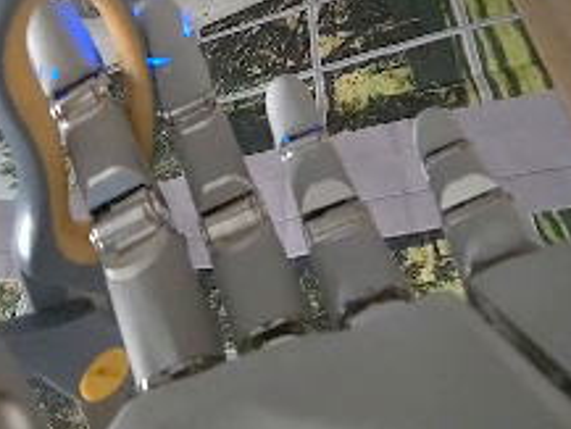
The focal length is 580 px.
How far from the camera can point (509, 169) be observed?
689 mm

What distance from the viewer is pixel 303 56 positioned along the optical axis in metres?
0.874

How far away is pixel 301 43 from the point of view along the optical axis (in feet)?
2.922

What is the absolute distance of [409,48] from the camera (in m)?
0.825

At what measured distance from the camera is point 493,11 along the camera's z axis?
2.671 ft
